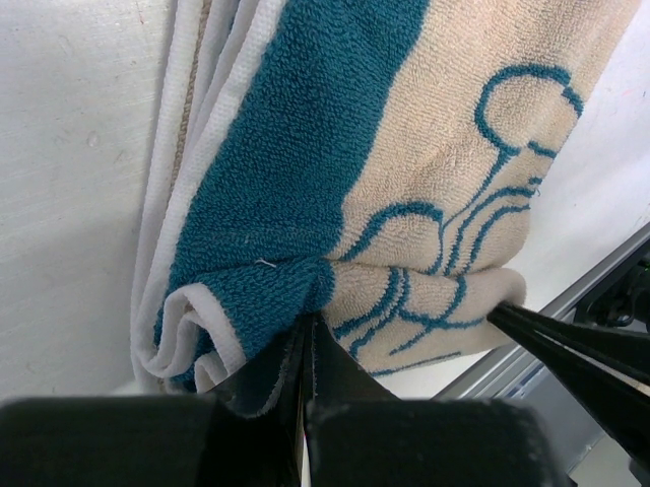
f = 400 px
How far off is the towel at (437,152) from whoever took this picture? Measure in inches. 5.6 in
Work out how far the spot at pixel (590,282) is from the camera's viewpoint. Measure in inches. 15.1 in
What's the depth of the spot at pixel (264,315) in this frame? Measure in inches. 4.3 in
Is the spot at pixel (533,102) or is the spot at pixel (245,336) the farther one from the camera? the spot at pixel (533,102)
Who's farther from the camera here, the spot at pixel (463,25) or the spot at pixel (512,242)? the spot at pixel (512,242)
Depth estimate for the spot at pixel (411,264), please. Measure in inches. 6.0 in
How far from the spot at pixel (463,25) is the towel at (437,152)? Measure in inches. 1.6 in
